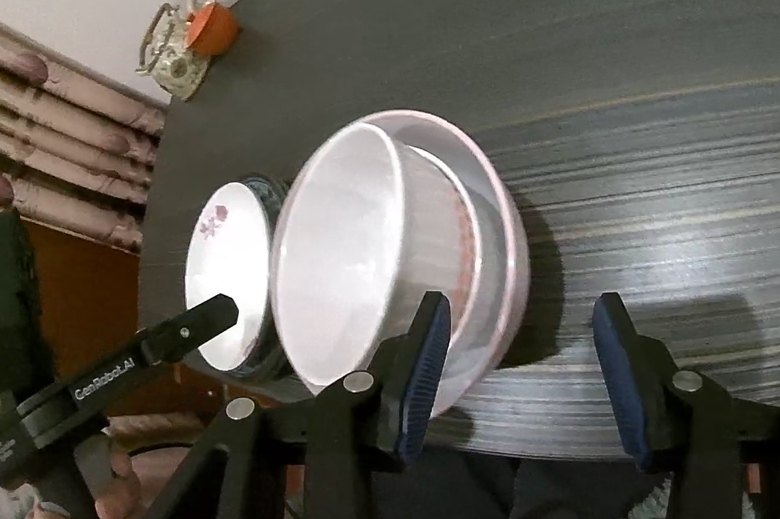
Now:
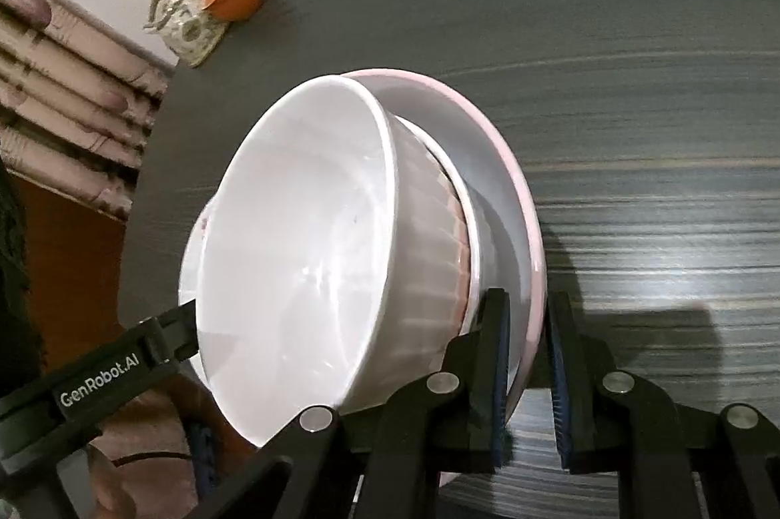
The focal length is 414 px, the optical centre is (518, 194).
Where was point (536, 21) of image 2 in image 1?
[463, 16]
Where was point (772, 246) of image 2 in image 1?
[681, 179]
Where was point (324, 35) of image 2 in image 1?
[294, 56]
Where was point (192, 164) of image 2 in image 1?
[193, 187]
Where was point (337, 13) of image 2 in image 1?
[304, 35]
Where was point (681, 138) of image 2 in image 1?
[588, 95]
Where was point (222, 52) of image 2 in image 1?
[209, 83]
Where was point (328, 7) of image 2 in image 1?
[296, 31]
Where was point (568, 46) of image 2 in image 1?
[490, 32]
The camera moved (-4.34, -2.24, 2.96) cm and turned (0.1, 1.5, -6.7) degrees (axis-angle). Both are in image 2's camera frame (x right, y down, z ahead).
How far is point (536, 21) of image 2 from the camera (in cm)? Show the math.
Match in image 1: (463, 16)
Lens distortion: too large to triangulate
Depth: about 25.2 cm
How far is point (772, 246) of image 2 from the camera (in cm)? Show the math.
Match in image 1: (681, 179)
Lens distortion: too large to triangulate
Depth: about 16.8 cm
